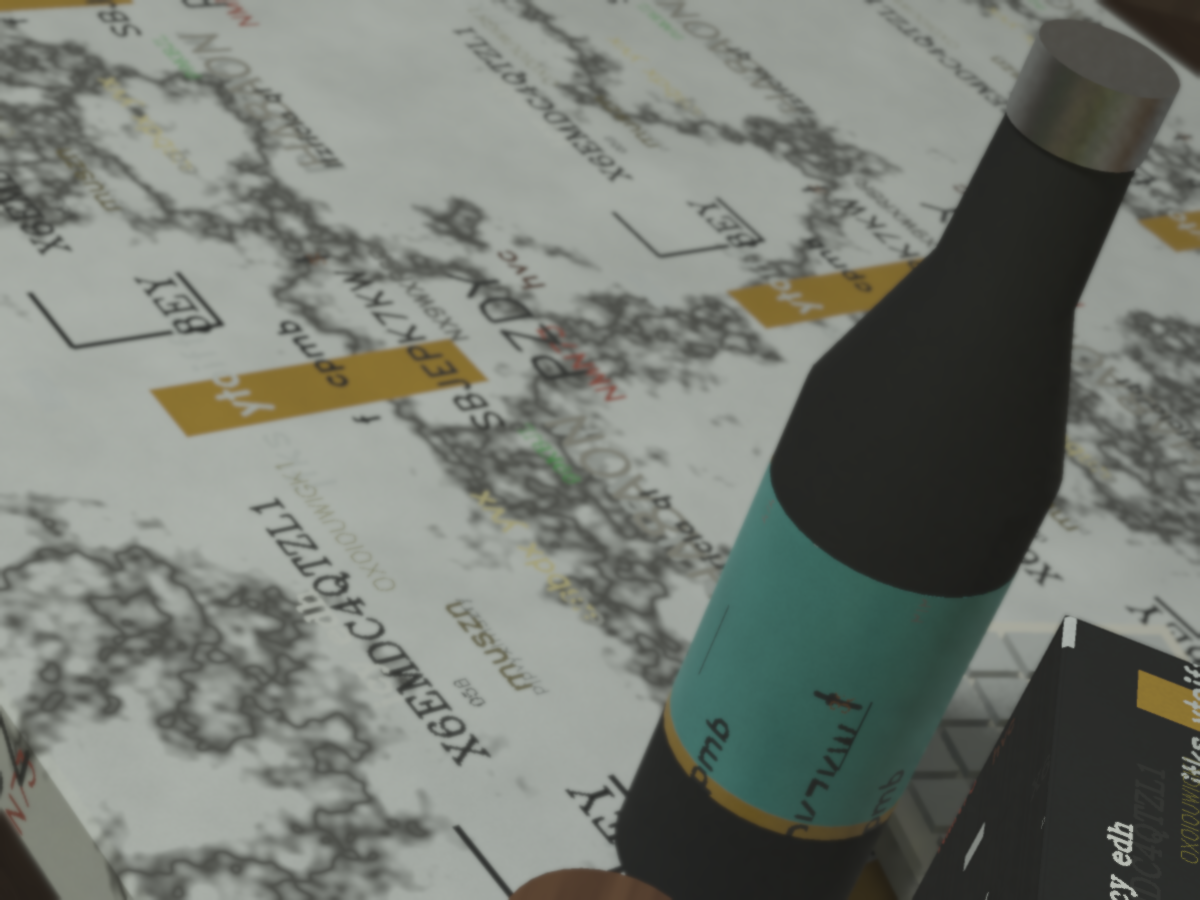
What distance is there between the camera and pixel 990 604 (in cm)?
54.4

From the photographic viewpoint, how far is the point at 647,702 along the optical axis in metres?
0.658

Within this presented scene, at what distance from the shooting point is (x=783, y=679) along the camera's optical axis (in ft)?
1.806

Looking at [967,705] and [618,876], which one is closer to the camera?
[618,876]

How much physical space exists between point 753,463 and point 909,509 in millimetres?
246

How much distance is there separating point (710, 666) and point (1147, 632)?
21.1 cm

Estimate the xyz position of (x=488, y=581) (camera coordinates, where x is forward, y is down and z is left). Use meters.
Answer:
(0.678, 0.036, 0.030)

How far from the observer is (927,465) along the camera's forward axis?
1.691 ft

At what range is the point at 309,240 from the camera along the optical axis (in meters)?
0.788

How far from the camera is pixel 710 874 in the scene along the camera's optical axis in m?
0.583

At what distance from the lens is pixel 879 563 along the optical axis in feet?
1.730

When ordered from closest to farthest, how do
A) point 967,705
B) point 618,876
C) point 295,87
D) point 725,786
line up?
1. point 618,876
2. point 725,786
3. point 967,705
4. point 295,87

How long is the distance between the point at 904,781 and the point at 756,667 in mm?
52

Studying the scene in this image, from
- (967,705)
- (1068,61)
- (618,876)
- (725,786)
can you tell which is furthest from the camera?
(967,705)

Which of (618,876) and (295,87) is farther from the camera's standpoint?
(295,87)

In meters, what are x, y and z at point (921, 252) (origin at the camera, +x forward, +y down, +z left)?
(0.907, -0.072, -0.117)

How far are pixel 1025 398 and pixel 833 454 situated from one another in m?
0.042

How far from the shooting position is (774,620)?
0.547 meters

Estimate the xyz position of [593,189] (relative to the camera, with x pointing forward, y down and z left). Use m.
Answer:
(0.870, -0.091, 0.002)

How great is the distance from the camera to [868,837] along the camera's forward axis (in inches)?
23.00

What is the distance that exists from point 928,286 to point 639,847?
0.538 feet

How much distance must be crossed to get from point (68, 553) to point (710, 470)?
20.7 cm

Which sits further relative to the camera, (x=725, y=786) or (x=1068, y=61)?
(x=725, y=786)
